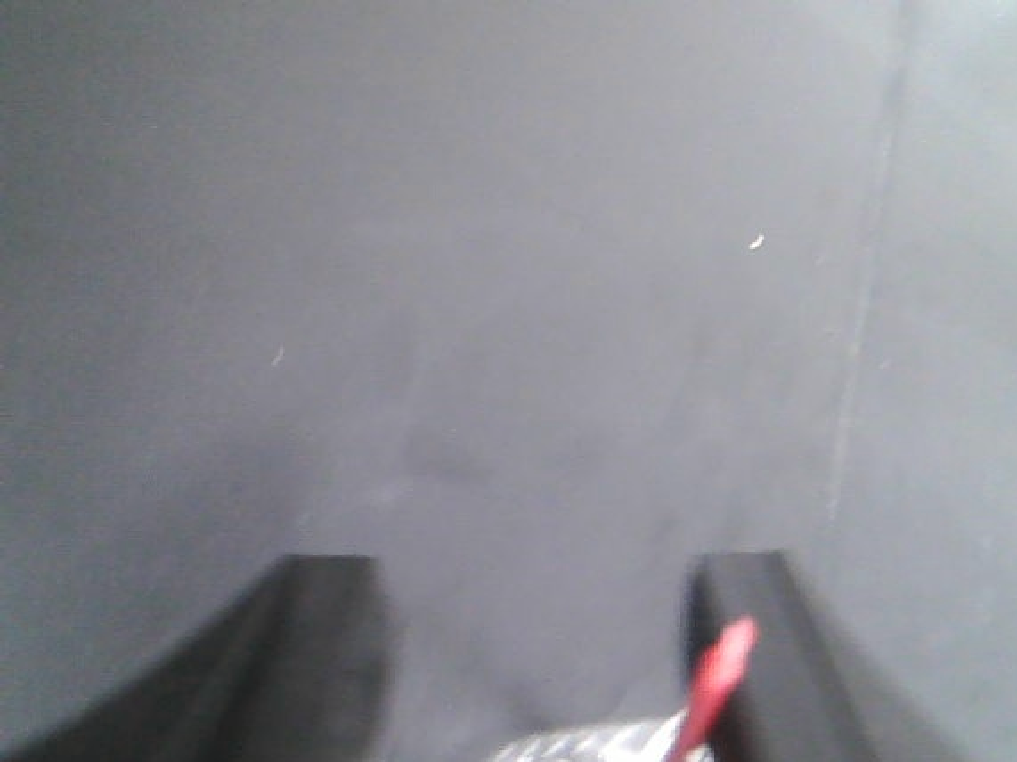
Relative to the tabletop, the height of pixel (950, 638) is 0.0 cm.
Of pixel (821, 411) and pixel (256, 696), pixel (256, 696) is higher.
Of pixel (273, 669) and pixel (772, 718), pixel (273, 669) is lower.
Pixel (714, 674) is 12.3 cm above the tabletop.
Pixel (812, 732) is 13.2 cm above the tabletop.
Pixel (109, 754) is 11.1 cm above the tabletop.
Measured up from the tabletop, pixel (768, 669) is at 12.6 cm.
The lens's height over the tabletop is 19.2 cm.
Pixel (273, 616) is 9.7 cm above the tabletop.
